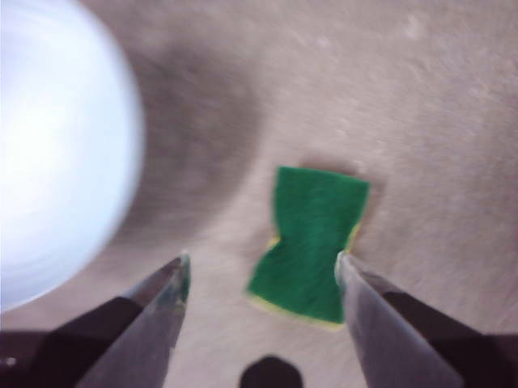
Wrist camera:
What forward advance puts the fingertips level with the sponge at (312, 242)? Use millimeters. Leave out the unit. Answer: 105
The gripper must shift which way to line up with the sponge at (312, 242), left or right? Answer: right
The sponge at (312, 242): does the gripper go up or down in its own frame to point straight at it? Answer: down
